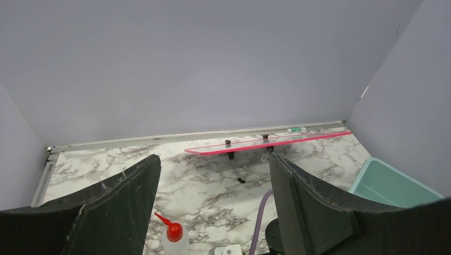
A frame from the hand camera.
Does the bottle near (176,236) appear on the left or right relative to the tool tip?
Answer:
left
How far forward must the end effector still travel before its fingertips draw level with the bottle near (176,236)? Report lengths in m.
Answer:
0.053
